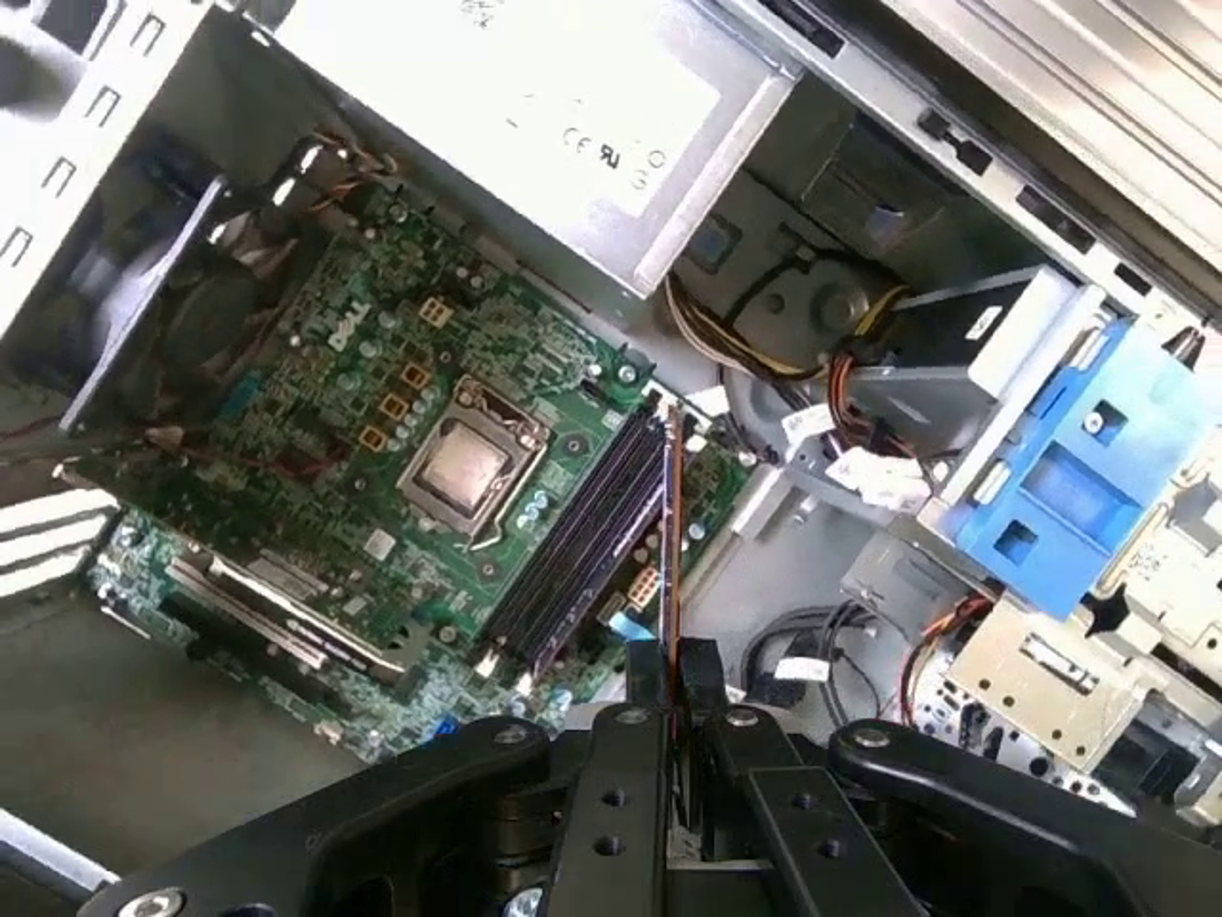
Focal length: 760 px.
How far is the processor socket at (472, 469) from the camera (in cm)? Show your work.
Real size ≈ 6.6 cm
Edges: (441, 520), (513, 404)
Size in pixels = √((513 - 441)² + (520 - 404)²) = 137 px
Depth = focal length × real size / size in pixels = 760 × 6.6 / 137 = 36.6 cm
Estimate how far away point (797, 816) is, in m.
0.085
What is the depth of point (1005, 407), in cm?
22.3
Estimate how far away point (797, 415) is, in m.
0.346
